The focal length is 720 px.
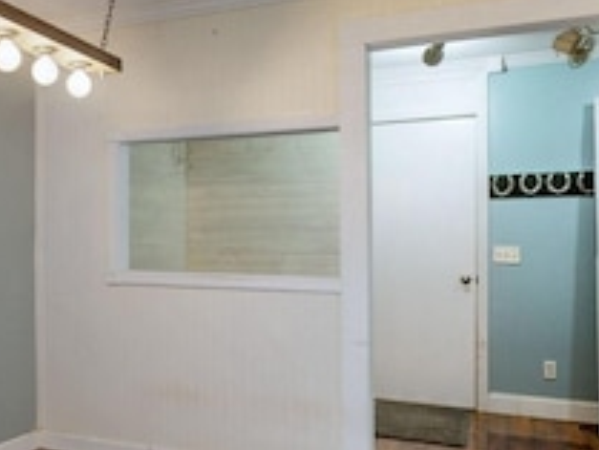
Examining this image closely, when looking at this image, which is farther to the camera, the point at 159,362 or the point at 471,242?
the point at 471,242

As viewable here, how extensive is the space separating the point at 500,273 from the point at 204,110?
8.42 ft

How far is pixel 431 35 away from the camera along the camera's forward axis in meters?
3.48

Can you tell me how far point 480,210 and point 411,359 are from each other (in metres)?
1.14

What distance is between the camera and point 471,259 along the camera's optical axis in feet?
17.7

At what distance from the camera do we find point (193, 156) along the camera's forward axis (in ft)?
12.9

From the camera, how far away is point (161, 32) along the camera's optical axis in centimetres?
383

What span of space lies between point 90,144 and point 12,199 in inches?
21.1

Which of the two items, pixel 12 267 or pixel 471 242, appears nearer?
pixel 12 267

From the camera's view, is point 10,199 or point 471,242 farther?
point 471,242

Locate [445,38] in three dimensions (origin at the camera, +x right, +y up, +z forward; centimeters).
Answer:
(59, 83, 352)

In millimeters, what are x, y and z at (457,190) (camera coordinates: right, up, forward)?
(995, 235, 5431)

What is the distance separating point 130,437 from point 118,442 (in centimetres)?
8

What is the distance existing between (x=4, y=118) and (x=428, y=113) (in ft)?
9.89

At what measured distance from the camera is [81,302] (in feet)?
12.9

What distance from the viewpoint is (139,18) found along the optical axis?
3821mm

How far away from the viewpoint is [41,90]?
397cm

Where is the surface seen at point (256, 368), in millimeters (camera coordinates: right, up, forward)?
(-255, -729, 3710)

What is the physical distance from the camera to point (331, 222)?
12.1ft

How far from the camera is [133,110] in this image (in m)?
3.87

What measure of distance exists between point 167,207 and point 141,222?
174 mm
